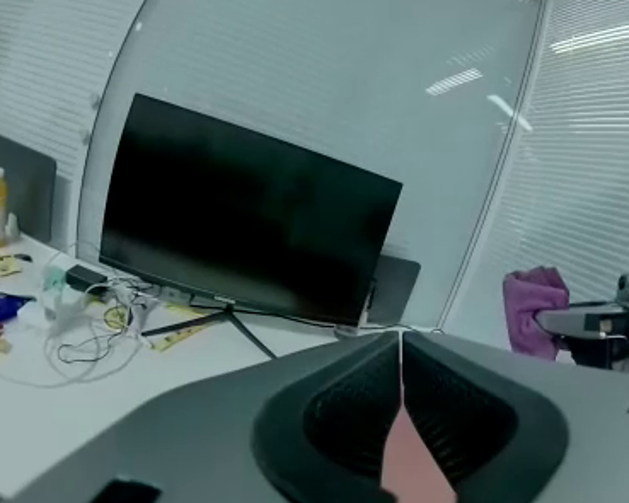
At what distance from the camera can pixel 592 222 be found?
0.417m

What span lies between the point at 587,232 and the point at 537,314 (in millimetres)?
516

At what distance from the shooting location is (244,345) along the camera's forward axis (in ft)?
2.107

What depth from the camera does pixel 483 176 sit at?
762 millimetres

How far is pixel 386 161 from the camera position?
0.715 meters

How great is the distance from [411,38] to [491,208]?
67.1cm

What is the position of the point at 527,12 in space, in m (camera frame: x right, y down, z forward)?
(0.801, -0.986, 0.525)

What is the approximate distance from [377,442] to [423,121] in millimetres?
815

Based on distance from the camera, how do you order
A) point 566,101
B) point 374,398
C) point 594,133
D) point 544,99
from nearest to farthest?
point 374,398
point 594,133
point 566,101
point 544,99

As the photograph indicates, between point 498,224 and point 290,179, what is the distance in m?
0.744

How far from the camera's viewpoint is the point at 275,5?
53.6 centimetres

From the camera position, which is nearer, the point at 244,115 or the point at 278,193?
the point at 278,193

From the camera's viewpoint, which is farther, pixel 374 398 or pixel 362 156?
pixel 362 156

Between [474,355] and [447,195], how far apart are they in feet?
2.716

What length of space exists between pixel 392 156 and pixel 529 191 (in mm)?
493

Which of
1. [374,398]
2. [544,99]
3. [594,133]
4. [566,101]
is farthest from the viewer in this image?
[544,99]

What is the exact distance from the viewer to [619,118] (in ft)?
1.019

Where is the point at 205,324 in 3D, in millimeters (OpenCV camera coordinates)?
(-271, 181, 657)

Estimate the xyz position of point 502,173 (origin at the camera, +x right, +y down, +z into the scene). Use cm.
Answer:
(67.8, -27.9, 74.3)

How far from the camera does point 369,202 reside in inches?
21.70

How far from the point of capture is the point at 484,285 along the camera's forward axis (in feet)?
2.589

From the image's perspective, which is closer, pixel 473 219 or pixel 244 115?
pixel 244 115

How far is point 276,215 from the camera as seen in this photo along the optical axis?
54.9cm
